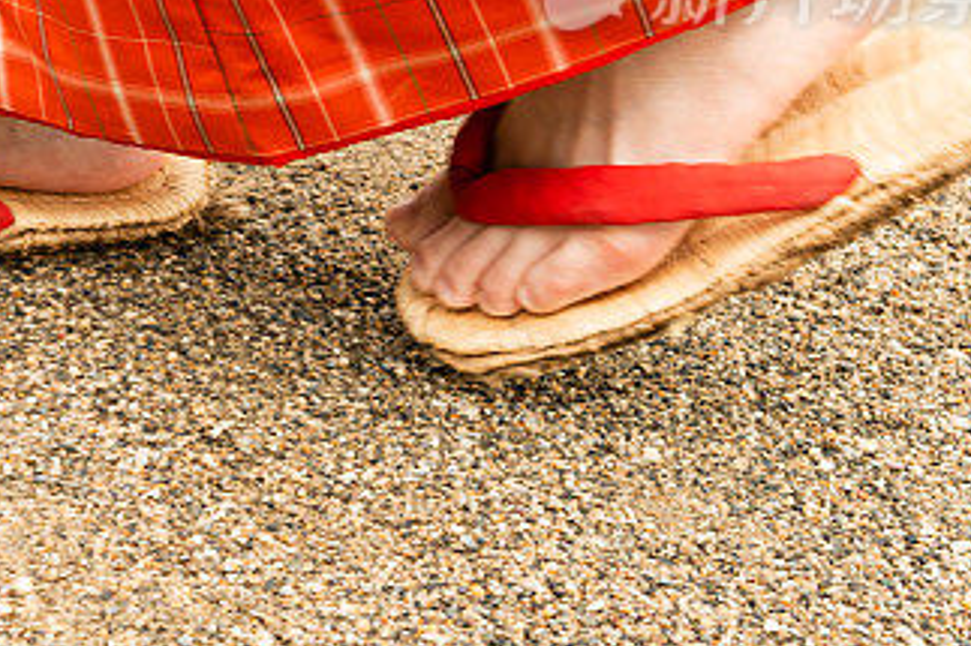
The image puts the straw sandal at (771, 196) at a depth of 107.2 centimetres.
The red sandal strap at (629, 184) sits 108.1 centimetres from the camera.
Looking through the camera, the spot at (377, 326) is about 116.1 centimetres away.
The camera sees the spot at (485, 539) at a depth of 105.8 centimetres.
